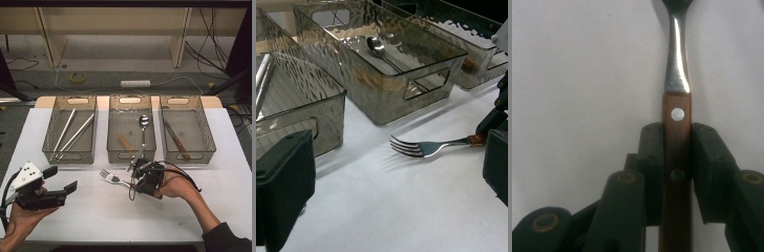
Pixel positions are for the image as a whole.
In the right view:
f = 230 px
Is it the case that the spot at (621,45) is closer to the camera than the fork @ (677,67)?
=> Nope
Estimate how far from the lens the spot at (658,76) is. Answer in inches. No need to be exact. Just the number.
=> 5
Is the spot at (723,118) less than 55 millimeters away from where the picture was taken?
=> Nope
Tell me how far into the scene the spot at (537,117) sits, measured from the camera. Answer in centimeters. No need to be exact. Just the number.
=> 13
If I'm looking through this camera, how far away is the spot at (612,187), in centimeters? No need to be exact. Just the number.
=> 6
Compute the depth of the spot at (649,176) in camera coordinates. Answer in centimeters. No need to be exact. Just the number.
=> 7
